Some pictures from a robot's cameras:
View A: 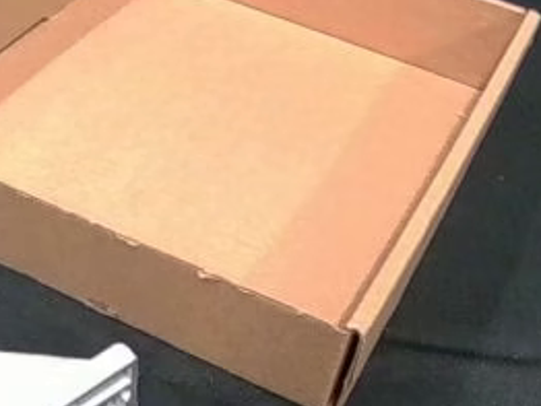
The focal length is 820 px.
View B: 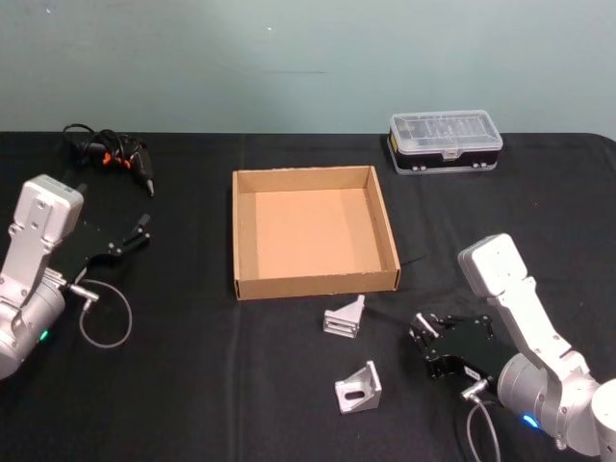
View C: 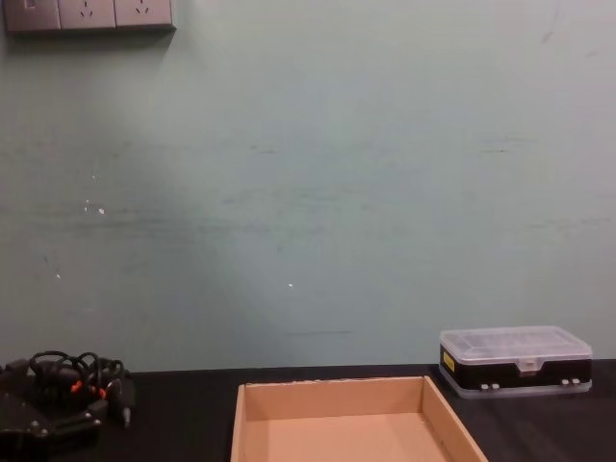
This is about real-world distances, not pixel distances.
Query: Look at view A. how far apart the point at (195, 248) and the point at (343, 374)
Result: 7.9 centimeters
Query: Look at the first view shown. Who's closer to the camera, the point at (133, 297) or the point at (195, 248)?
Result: the point at (133, 297)
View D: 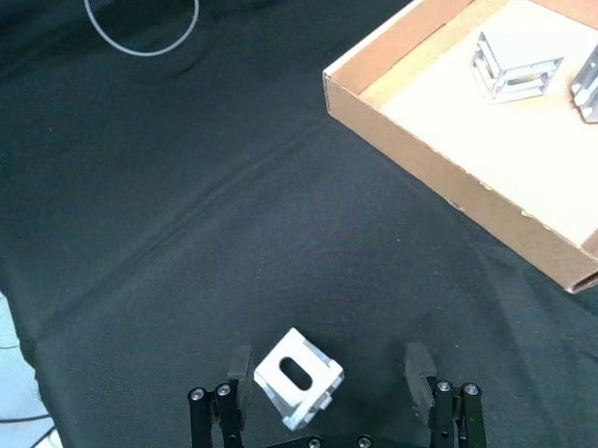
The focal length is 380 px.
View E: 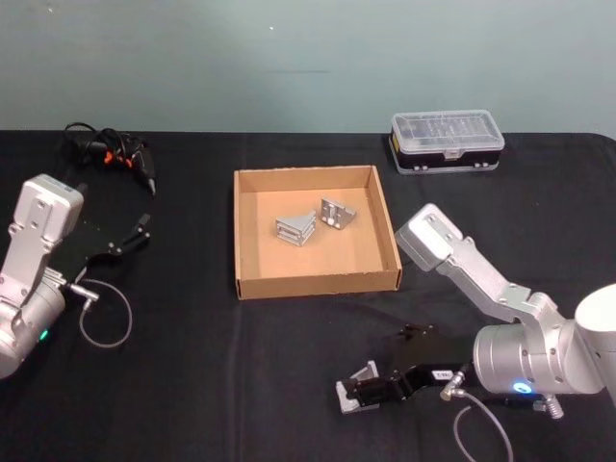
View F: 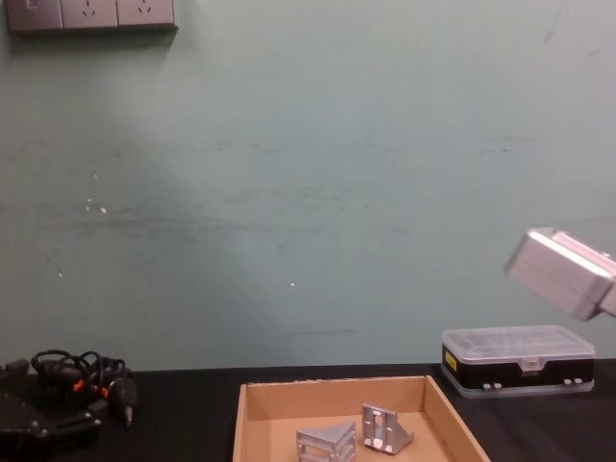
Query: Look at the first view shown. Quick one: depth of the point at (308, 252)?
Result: 28.6 centimeters
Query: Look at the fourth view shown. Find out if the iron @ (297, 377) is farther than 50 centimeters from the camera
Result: no
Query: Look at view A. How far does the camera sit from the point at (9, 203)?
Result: 24.0 centimeters
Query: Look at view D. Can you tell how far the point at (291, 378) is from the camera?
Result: 21.0 centimeters
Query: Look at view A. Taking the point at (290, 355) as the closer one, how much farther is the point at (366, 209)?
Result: 8.0 centimeters
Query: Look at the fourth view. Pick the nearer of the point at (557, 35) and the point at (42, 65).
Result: the point at (557, 35)
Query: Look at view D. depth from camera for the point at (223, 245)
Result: 25.4 centimeters
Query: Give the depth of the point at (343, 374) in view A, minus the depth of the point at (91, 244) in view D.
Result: -4.4 centimeters
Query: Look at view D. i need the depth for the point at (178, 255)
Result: 25.5 centimeters
